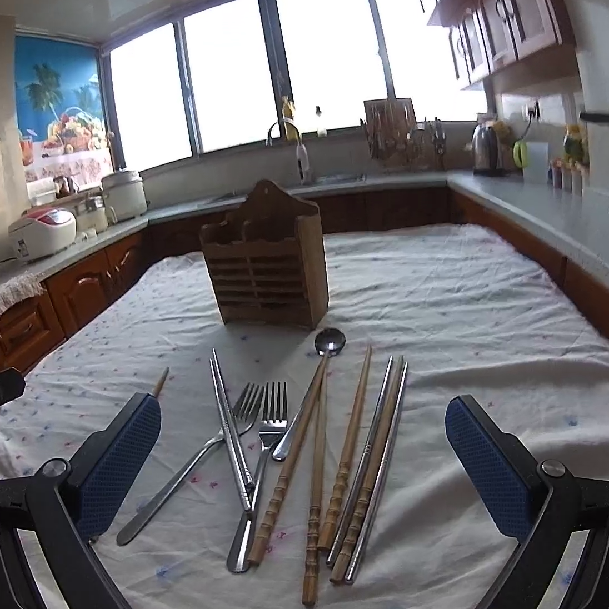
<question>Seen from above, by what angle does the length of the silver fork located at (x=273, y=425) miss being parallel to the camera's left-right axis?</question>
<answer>~85 deg</answer>
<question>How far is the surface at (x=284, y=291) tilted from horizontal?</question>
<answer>~87 deg</answer>
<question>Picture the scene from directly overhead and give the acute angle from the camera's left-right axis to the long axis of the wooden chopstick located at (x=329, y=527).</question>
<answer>~75 deg</answer>
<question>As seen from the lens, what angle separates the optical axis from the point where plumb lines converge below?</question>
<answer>~65 deg</answer>
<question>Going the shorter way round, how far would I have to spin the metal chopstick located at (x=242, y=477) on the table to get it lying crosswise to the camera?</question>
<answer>~70 deg</answer>
